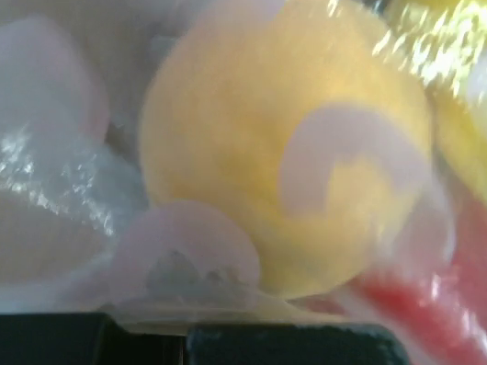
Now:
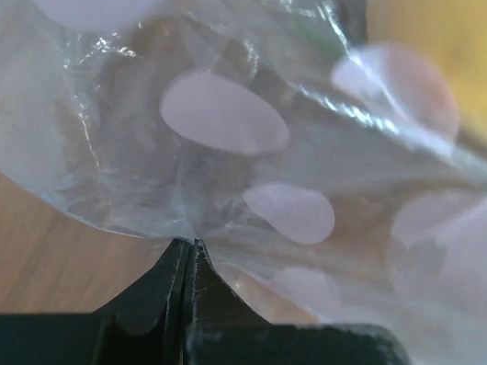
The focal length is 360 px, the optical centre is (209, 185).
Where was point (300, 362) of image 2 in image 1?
on the gripper
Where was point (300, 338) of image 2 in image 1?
on the gripper
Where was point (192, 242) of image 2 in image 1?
moved
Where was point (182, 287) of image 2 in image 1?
on the gripper
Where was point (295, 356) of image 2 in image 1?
on the gripper
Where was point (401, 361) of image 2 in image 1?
on the gripper
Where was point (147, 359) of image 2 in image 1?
on the gripper
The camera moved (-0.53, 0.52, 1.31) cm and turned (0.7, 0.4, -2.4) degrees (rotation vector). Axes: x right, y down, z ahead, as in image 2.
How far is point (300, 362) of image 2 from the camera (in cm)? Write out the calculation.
Match in image 1: it moves with the camera, so can't triangulate
Estimated depth ≈ 3.1 cm
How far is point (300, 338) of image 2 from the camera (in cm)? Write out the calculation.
Match in image 1: it moves with the camera, so can't triangulate
Estimated depth ≈ 3.2 cm
